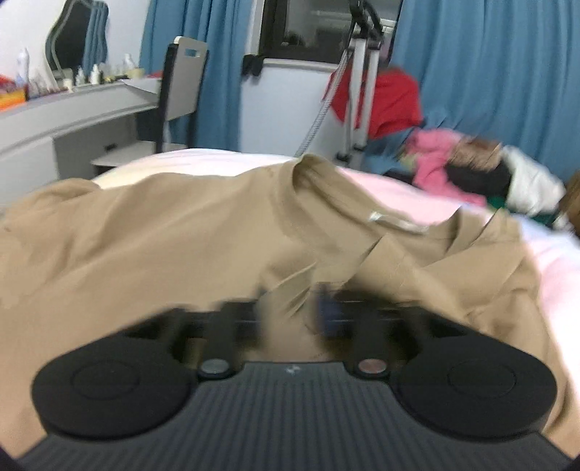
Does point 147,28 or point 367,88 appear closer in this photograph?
point 367,88

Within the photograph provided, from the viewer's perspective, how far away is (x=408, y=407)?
4.3cm

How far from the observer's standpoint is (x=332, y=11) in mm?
1262

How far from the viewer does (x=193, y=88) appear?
1.061 metres

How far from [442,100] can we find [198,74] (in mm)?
1187

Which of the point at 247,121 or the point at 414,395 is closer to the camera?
the point at 414,395

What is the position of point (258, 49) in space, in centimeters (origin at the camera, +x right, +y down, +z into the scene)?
(-22.0, -106.3, 135.5)

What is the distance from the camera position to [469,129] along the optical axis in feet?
3.679

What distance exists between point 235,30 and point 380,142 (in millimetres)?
1041

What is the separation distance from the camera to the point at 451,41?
93.4 cm

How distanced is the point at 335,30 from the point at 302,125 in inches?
26.33

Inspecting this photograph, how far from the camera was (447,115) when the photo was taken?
1.105 metres

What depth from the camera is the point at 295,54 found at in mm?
1431

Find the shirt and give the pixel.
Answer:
[145,234]

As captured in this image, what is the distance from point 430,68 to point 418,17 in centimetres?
28.8

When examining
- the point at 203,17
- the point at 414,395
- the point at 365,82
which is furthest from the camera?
the point at 203,17

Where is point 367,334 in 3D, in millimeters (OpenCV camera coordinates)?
(20, 30, 68)

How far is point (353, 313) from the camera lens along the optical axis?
8.1 centimetres
